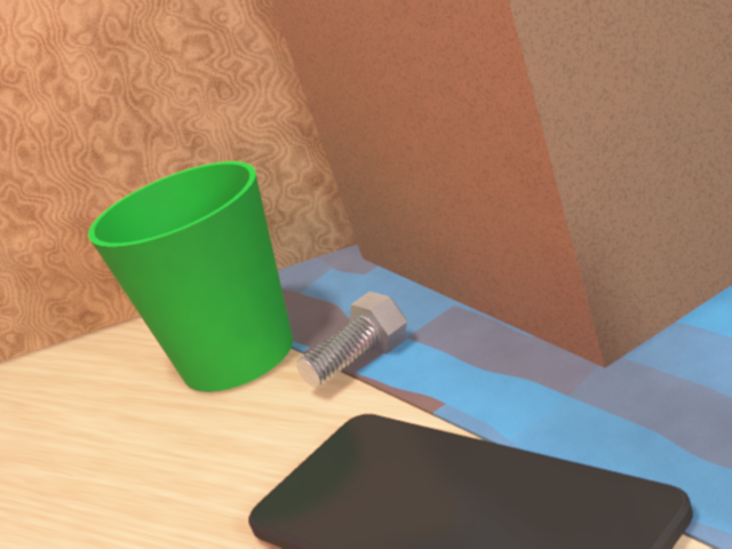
**Question:** how far is it the phone at pixel <459, 496> to the cup at pixel <201, 272>
A rough figure will do.
**Answer:** 17 cm

**Question:** What depth would a depth sensor at the camera report for the cup at pixel <201, 272>? A rough figure will do.
**Answer:** 50 cm

**Question:** How far is pixel <602, 61> located from the bolt at pixel <356, 339>? A rough figure will do.
**Answer:** 17 cm

**Question:** Could you work out the distance between pixel <273, 353> and pixel <297, 442>? A rough figure will do.
**Answer:** 7 cm

**Question:** Work out whether the bolt at pixel <356, 339> or the phone at pixel <459, 496> is the more distant one.
**Answer:** the bolt

